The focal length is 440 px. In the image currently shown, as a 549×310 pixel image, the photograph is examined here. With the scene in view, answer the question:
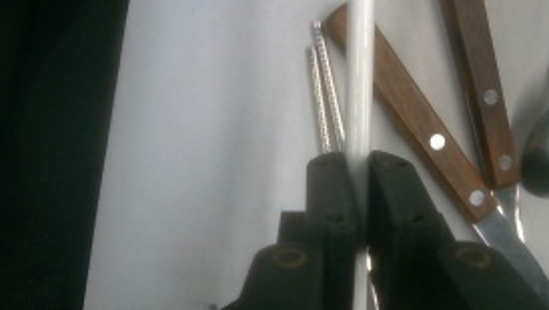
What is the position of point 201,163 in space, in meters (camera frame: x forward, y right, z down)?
(0.164, -0.026, 0.003)

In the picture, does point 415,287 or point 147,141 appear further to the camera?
point 147,141

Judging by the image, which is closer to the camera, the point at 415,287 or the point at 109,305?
the point at 415,287

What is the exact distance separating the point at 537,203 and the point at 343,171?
13.1cm

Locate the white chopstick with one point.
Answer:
(359, 29)

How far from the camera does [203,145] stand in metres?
0.164

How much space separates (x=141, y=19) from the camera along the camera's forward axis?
0.159 m

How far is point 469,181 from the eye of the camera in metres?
0.161

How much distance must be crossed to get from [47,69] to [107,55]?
2.9 cm

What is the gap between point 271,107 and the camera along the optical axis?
0.541ft

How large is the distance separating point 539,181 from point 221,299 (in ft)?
0.454

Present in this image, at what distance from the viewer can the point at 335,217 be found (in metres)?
0.080

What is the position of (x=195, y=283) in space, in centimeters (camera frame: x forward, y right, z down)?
(16.6, -2.9, 4.8)

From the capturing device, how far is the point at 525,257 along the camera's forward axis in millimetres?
168

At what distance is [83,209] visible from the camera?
0.249 metres

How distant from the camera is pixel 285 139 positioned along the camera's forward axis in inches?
6.54

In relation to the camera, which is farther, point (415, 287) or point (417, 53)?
point (417, 53)

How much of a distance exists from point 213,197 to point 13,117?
4.94 inches
